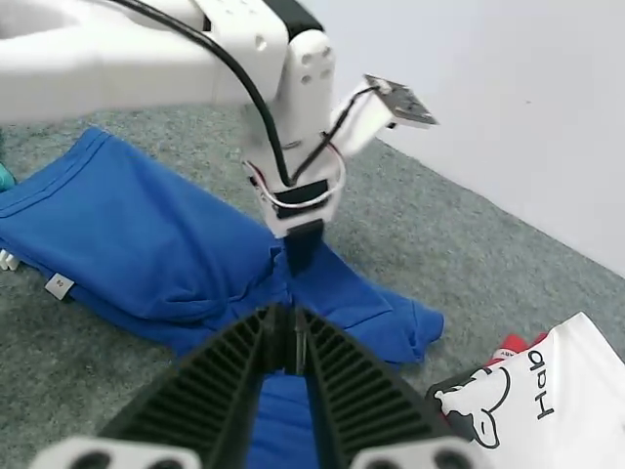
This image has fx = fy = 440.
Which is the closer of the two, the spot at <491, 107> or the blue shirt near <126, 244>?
blue shirt near <126, 244>

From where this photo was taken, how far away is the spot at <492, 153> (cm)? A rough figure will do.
56

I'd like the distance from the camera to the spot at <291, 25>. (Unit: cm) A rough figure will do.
18

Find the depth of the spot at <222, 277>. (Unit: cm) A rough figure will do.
35

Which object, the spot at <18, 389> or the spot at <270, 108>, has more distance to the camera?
spot at <18, 389>

